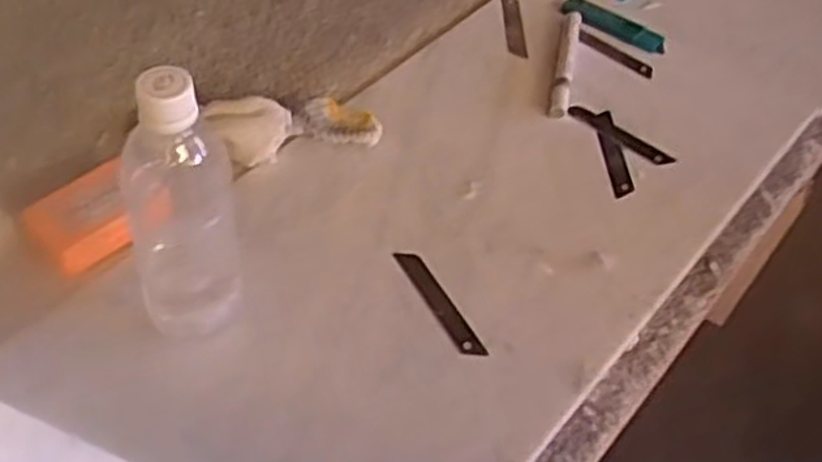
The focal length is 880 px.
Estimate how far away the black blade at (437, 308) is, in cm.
62.8
